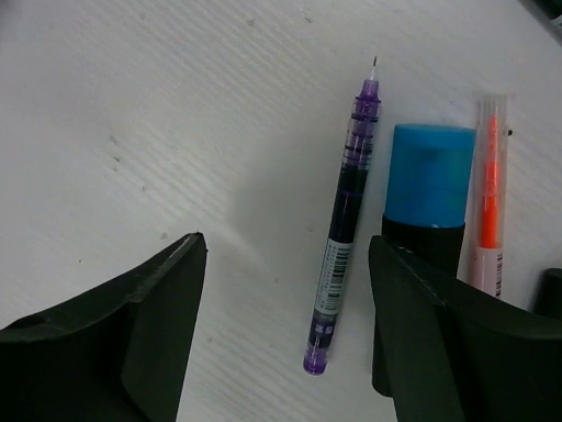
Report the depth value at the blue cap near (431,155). 13.7cm
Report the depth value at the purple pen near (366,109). 14.7cm
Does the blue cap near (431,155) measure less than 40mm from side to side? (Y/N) Y
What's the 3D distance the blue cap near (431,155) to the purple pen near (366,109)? 2.7cm
